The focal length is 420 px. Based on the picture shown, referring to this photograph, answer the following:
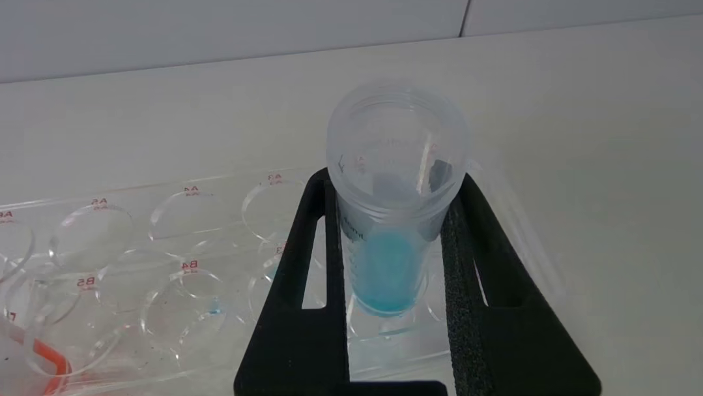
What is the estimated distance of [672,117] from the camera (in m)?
0.325

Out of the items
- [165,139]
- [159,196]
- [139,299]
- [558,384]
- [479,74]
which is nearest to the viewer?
[558,384]

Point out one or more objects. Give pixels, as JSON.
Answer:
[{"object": "clear tube rack", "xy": [103, 274]}]

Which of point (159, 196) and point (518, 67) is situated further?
point (518, 67)

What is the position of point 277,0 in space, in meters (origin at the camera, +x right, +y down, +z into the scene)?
(-0.055, -0.146, 0.310)

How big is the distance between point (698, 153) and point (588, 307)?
167 millimetres

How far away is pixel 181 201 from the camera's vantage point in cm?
26.8

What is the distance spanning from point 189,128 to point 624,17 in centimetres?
39.6

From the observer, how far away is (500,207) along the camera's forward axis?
273mm

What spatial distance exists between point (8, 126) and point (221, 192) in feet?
0.553

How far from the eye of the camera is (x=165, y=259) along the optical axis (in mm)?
244

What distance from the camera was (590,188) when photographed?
11.15 inches

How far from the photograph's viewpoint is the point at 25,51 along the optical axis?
0.305m

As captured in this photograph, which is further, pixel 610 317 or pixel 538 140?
pixel 538 140

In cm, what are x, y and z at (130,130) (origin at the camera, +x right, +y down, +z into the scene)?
(-15.8, -4.9, 30.0)

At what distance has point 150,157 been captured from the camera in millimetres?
287

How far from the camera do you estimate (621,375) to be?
0.711 feet

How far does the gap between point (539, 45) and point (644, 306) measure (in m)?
0.238
